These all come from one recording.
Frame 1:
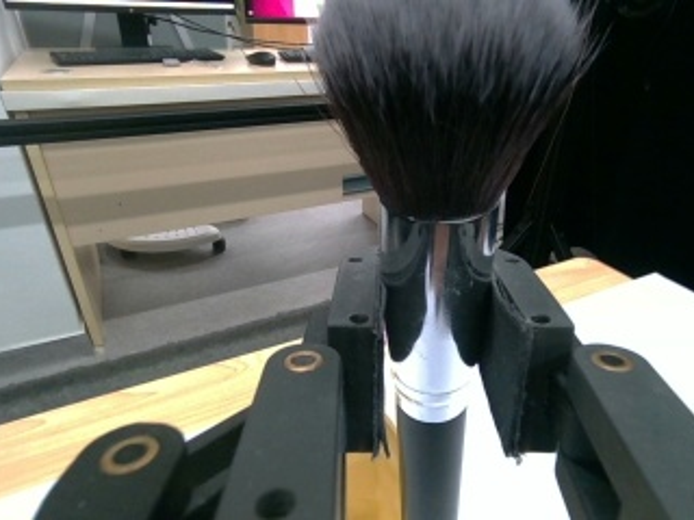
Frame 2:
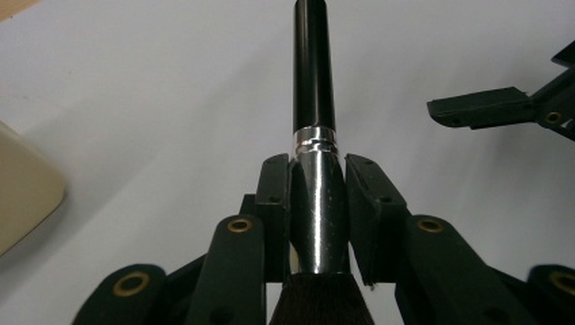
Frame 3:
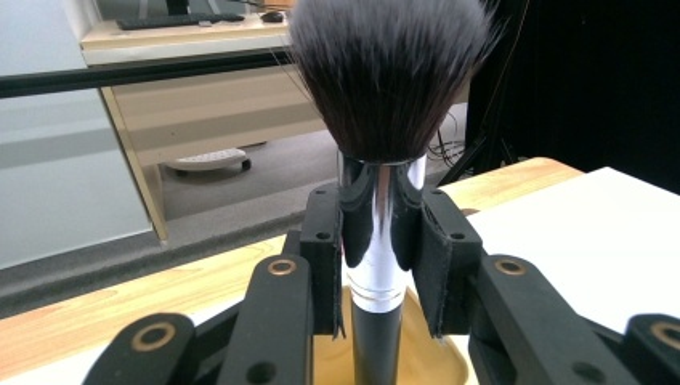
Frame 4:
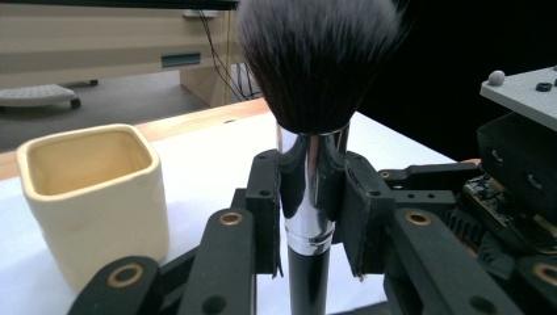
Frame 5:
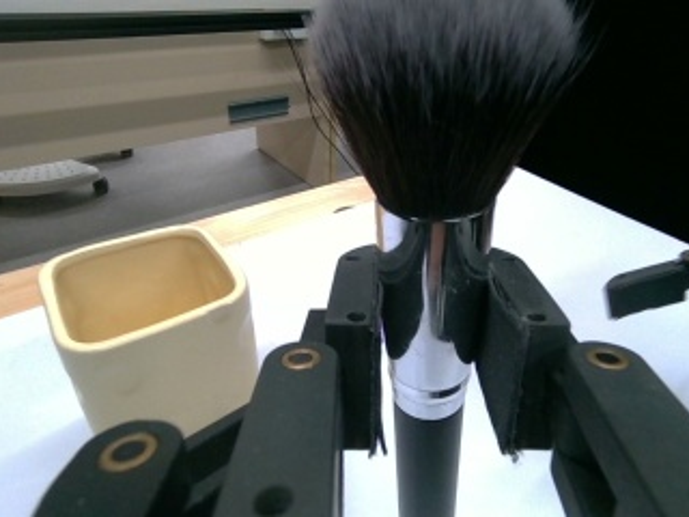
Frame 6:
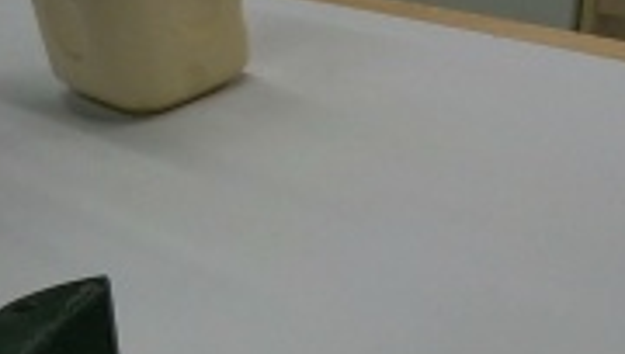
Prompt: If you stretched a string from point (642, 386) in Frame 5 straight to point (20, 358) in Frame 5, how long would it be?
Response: About 37.7 cm.

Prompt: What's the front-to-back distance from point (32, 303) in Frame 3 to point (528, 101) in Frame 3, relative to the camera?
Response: About 32.5 cm.

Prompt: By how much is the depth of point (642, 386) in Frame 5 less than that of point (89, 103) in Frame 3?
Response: 100.0 cm.

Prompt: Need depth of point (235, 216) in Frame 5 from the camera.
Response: About 52.9 cm.

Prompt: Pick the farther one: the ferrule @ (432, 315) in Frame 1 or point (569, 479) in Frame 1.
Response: The ferrule @ (432, 315) in Frame 1.

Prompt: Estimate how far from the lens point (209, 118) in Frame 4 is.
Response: About 54.2 cm.

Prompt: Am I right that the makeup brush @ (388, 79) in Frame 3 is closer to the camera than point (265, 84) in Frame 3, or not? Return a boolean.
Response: True

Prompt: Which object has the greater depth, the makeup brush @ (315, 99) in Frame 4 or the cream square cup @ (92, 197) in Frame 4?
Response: The cream square cup.

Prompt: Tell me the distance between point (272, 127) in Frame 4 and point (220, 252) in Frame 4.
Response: About 45.7 cm.

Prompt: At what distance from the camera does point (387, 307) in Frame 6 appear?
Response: About 23.4 cm.

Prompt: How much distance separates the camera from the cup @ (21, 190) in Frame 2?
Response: About 15.8 cm.

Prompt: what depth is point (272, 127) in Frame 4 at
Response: About 51.0 cm.

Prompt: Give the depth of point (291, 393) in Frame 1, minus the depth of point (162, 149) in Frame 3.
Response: -119.1 cm.

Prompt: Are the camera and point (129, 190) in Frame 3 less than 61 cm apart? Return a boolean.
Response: False

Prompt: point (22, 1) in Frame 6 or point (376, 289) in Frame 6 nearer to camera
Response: Point (376, 289) in Frame 6.

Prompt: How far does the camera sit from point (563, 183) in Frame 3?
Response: About 48.7 cm.

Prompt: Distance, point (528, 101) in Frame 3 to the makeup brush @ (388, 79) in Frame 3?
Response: About 160.3 cm.

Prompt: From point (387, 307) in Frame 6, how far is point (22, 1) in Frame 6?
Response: About 44.7 cm.

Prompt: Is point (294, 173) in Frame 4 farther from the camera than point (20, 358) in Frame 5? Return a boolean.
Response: False

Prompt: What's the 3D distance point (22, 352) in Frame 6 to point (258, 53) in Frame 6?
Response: About 38.6 cm.

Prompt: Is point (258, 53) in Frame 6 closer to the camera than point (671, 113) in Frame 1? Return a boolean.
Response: True

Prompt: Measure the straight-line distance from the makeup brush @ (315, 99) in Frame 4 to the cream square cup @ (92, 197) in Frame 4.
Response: About 17.5 cm.

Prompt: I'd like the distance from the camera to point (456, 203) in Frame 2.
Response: About 19.9 cm.

